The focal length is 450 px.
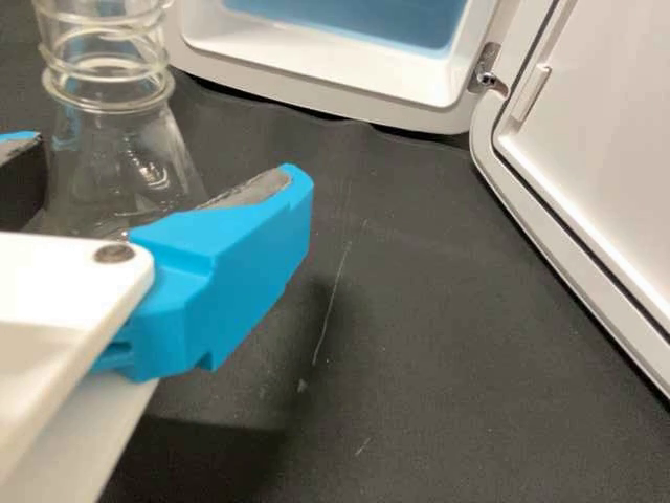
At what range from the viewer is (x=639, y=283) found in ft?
0.722

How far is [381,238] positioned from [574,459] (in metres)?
0.140

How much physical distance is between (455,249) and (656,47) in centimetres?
13.3

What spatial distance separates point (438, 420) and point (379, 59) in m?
0.302

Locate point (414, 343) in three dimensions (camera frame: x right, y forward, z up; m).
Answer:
(0.040, 0.218, -0.043)

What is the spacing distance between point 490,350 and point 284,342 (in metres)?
0.101

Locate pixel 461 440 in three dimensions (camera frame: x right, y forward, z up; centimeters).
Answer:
(5.3, 18.9, -7.7)

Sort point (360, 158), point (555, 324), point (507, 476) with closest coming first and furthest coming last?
point (507, 476) < point (555, 324) < point (360, 158)

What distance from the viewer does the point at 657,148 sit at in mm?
212

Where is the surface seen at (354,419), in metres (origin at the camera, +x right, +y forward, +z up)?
(0.010, 0.187, -0.068)

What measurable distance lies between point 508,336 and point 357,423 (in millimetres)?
95

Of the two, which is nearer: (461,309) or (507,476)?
(507,476)

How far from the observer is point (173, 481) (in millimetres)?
160

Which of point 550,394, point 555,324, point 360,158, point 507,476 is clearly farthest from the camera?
point 360,158

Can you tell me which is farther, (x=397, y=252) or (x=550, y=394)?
(x=397, y=252)

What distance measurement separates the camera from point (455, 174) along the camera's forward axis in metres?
0.327

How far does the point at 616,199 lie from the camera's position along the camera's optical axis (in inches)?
9.18

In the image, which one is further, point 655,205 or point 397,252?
point 397,252

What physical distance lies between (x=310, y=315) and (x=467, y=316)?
0.270 ft

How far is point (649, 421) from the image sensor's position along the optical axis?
8.32 inches

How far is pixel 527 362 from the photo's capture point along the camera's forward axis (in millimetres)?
223

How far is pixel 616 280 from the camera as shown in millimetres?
233

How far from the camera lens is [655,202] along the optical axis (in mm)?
214
